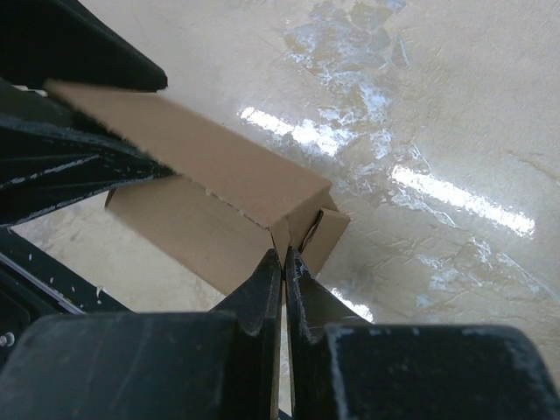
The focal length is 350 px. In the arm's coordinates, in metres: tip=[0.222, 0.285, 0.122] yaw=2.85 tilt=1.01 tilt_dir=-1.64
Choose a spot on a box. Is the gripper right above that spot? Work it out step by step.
Box: at (238, 201)
Where the gripper would land: (333, 253)
Error right in the picture ~ -0.004 m
Error up in the picture ~ 0.019 m
Picture right, in the arm's axes = (cos(yaw), sin(yaw)) = (cos(2.85), sin(2.85)) = (-0.958, 0.287)
Picture up, in the arm's axes = (-sin(yaw), cos(yaw)) = (-0.287, -0.958)
Move = error right * picture right + error up * picture up = -0.004 * (-0.958, 0.287) + 0.019 * (-0.287, -0.958) = (-0.002, -0.019) m
Goal = tip + move = (0.222, 0.285) + (-0.002, -0.019) = (0.220, 0.266) m
Distance to move = sqrt((-0.002)**2 + (-0.019)**2) = 0.019 m
Lined up (within 0.02 m)? 0.019 < 0.02, so yes
